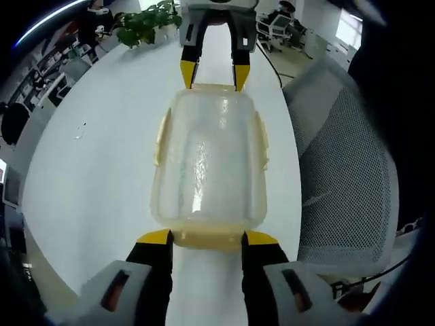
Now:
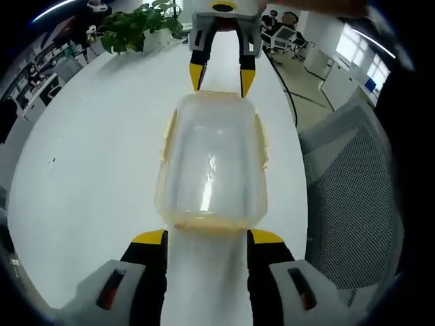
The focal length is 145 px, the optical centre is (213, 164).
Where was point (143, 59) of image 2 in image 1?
[154, 51]
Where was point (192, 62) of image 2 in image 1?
moved
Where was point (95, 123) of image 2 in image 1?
[123, 95]
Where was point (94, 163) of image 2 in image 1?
[126, 116]
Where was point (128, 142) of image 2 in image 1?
[155, 99]
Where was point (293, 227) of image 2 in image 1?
[283, 142]
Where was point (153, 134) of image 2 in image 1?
[174, 92]
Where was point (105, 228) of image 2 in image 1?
[134, 154]
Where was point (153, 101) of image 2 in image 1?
[171, 75]
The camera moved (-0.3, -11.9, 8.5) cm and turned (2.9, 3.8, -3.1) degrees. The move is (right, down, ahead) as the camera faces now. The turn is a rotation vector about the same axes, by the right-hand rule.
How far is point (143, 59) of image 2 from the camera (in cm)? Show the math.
Match in image 1: (154, 51)
Lens distortion: too large to triangulate
Depth by eye ≈ 43.8 cm
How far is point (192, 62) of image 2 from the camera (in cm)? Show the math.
Match in image 1: it moved, so can't triangulate
Depth by eye ≈ 17.4 cm
